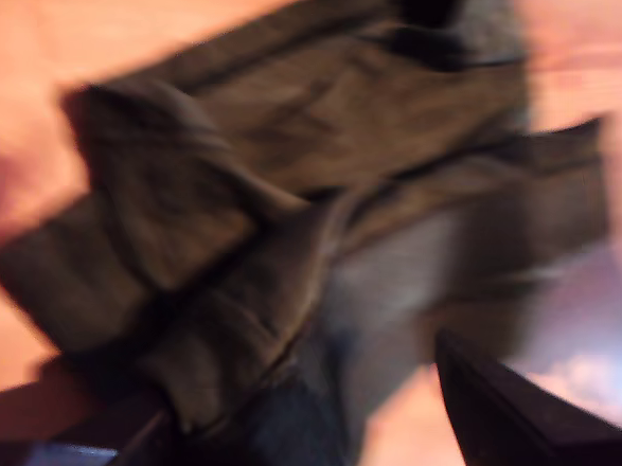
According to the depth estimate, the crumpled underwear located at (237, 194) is fifteen centimetres from the camera.
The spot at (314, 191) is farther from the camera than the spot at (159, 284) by three centimetres.
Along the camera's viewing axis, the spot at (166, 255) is fourteen centimetres out.
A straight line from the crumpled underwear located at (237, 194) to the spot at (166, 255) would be three centimetres long.
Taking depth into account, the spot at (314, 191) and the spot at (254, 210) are three centimetres apart.
